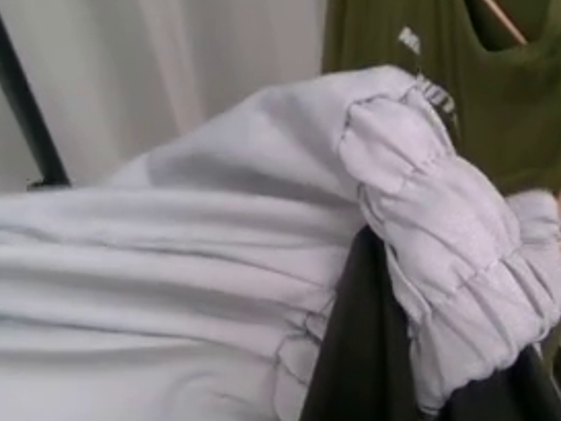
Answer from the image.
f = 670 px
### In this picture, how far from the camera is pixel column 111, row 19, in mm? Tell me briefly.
Pixel column 111, row 19 lies at roughly 1203 mm from the camera.

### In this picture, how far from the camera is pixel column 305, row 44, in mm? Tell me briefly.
Pixel column 305, row 44 lies at roughly 1283 mm from the camera.

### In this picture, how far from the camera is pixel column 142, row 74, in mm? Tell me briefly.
Pixel column 142, row 74 lies at roughly 1297 mm from the camera.

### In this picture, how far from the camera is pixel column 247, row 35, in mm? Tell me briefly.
Pixel column 247, row 35 lies at roughly 1264 mm from the camera.

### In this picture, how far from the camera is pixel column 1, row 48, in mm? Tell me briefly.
Pixel column 1, row 48 lies at roughly 551 mm from the camera.

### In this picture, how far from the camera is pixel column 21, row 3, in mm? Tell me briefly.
Pixel column 21, row 3 lies at roughly 1166 mm from the camera.

